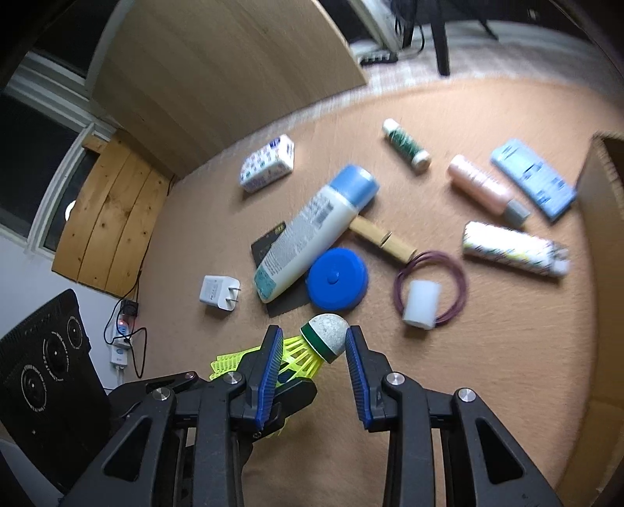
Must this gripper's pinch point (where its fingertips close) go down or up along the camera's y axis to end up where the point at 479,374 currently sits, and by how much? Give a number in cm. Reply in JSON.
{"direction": "down", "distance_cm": 2.8}

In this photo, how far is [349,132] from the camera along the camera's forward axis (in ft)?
0.80

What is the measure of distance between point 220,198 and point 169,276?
0.590 ft

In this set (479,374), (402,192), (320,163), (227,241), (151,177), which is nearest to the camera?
(479,374)

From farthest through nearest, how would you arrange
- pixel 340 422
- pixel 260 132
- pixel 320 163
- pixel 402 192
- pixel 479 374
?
pixel 260 132 → pixel 320 163 → pixel 402 192 → pixel 340 422 → pixel 479 374

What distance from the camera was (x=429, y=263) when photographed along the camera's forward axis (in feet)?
0.51

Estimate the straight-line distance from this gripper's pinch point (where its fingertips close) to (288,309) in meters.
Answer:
0.09

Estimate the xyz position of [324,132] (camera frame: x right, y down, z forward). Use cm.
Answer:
(1.5, -17.4, 26.7)

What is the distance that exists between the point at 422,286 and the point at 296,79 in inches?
13.30

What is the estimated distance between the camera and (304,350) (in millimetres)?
128

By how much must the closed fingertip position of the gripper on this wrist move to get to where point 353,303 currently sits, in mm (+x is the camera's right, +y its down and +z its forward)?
(28, -13, 43)

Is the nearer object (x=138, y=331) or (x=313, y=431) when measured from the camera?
(x=313, y=431)

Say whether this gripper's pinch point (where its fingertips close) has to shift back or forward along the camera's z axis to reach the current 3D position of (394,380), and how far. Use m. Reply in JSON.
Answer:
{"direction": "back", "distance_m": 0.054}

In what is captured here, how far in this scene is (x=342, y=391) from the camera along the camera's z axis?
16.2 cm

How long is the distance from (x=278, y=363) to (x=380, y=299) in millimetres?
96

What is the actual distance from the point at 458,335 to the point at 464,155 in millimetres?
147

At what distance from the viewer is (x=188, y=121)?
381 mm

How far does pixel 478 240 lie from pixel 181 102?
523 millimetres

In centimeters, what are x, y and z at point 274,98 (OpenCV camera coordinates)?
(-6.2, -28.0, 31.4)

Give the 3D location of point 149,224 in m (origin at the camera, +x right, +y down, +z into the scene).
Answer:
(-0.468, -0.135, 0.566)

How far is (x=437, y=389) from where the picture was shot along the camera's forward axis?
0.414 ft

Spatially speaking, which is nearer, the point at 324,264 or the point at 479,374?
the point at 479,374

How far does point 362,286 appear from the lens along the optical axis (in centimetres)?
17.1

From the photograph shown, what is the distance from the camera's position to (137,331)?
0.44 metres

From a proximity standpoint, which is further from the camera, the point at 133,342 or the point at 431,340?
the point at 133,342

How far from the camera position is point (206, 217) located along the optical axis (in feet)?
1.23

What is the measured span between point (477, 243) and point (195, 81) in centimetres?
47.6
